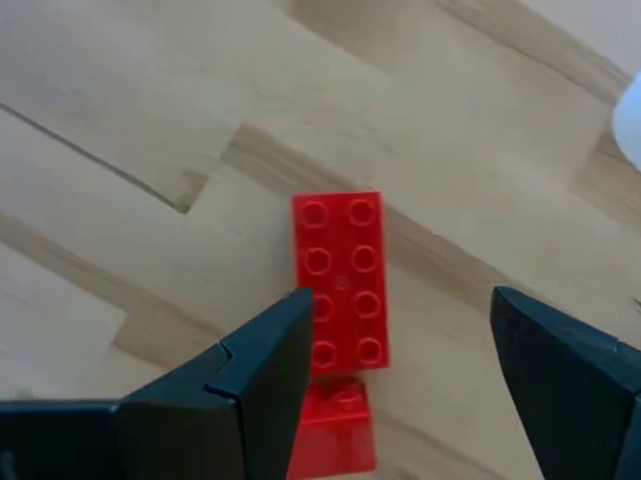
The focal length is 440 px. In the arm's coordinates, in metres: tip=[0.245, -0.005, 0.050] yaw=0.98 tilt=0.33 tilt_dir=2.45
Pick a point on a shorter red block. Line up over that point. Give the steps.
Shorter red block: at (335, 446)
Where the gripper would land: (394, 279)
Gap right in the picture ≈ -0.022 m
Gap up in the picture ≈ -0.051 m
Picture right, in the arm's axes = (cos(yaw), sin(yaw)) = (cos(0.98), sin(0.98)) = (0.557, 0.830)
Picture up, in the arm's axes = (-sin(yaw), cos(yaw)) = (-0.830, 0.557)
Move = gap right × picture right + gap up × picture up = -0.022 × (0.557, 0.830) + (-0.051) × (-0.830, 0.557) = (0.030, -0.047) m
Target = tip + move = (0.245, -0.005) + (0.030, -0.047) = (0.275, -0.052) m
Distance to move = √(0.030² + (-0.047)²) = 0.056 m
Lined up before the move (within 0.02 m)? 0.056 ≥ 0.02, so no
